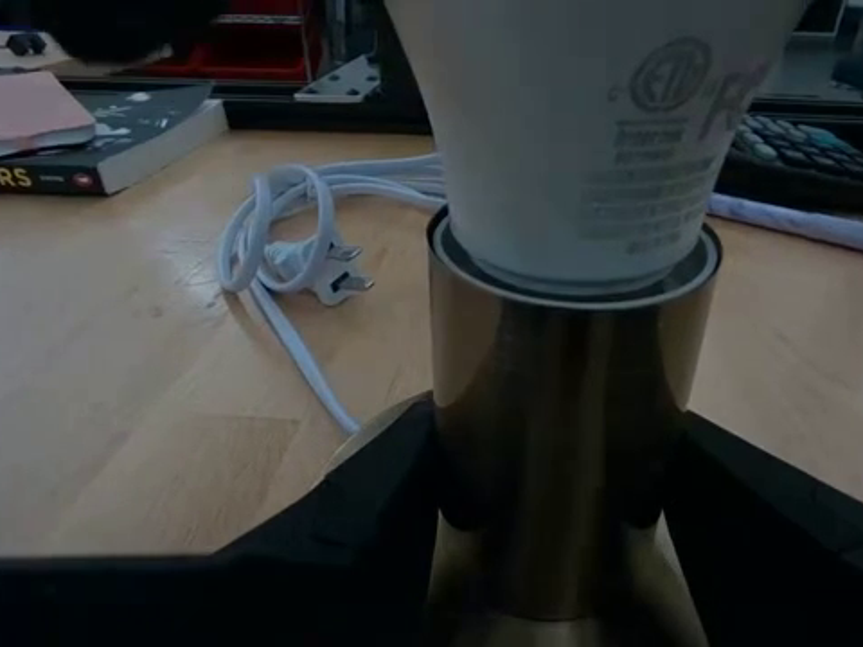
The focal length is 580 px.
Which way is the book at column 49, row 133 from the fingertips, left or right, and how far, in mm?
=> That's 243 mm to the left.
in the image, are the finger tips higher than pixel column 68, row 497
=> Yes.
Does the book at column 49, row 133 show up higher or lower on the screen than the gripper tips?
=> In the photo, the book at column 49, row 133 appears higher than the gripper tips.
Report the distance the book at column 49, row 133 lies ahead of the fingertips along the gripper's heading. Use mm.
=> About 219 mm along the axis.
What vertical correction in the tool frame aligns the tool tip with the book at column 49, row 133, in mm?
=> Looks like 48 mm up.
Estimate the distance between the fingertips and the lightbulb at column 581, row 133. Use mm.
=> About 65 mm from the lightbulb at column 581, row 133.
